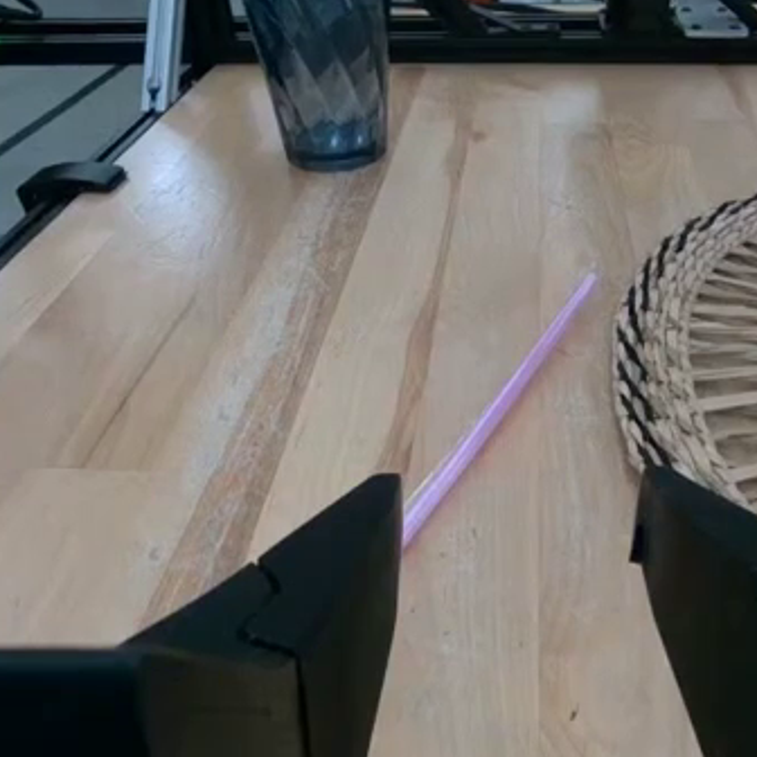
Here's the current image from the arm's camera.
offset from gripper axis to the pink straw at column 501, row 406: 1.2 cm to the right; 5.6 cm down.
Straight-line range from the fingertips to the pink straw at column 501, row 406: 17.5 cm.
